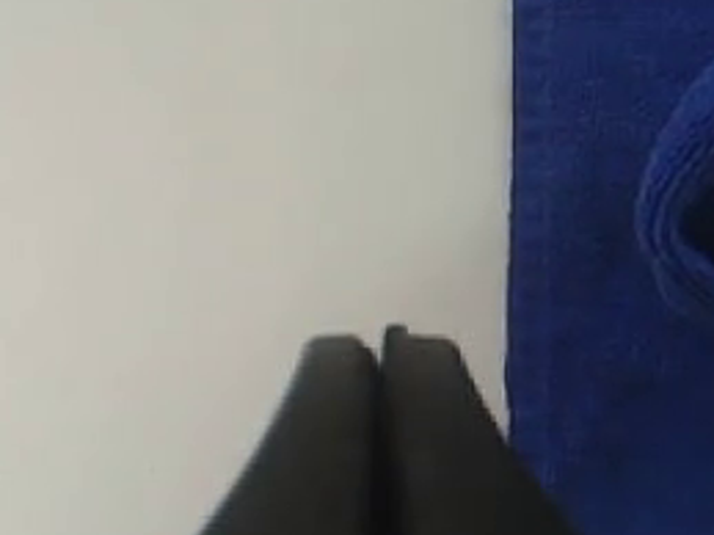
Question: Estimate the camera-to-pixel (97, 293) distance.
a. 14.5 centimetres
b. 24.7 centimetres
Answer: b

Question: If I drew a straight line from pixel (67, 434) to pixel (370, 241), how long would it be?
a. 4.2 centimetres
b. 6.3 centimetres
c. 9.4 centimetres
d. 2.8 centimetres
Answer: b

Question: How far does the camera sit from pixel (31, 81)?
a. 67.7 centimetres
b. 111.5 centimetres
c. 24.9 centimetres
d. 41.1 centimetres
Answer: c

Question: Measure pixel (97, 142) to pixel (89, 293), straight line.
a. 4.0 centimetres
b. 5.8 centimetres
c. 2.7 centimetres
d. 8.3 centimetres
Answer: c

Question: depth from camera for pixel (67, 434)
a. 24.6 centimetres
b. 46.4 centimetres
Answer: a

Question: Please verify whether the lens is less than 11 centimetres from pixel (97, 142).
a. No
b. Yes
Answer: a

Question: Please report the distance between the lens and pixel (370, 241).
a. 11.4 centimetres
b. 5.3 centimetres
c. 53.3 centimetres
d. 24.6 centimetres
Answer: d

